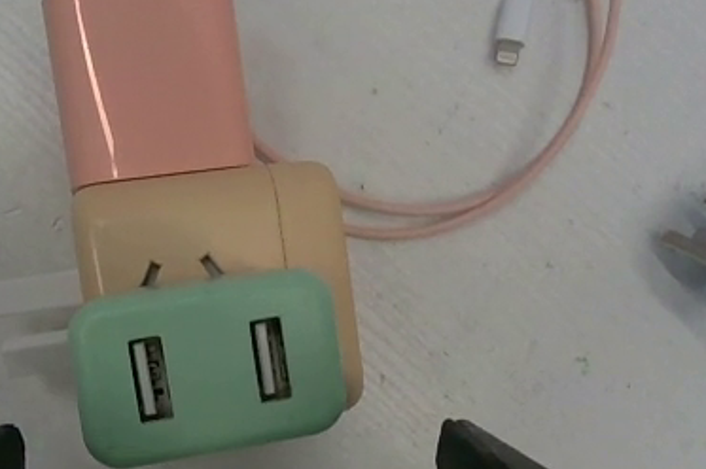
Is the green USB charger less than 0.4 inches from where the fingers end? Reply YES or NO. NO
